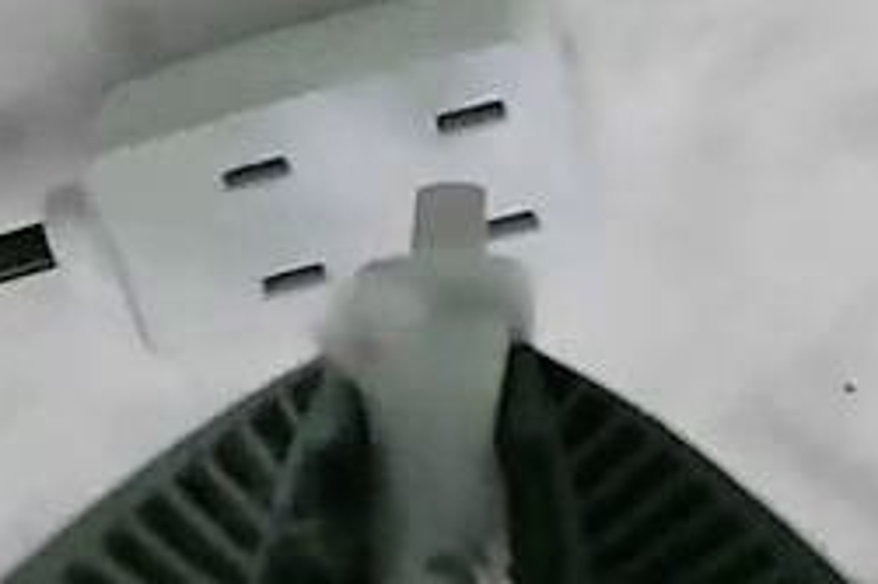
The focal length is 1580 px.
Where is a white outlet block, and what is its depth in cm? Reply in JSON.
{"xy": [341, 99], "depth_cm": 15.8}
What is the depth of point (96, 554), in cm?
10.0
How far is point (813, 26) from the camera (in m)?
0.158
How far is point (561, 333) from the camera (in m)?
0.178
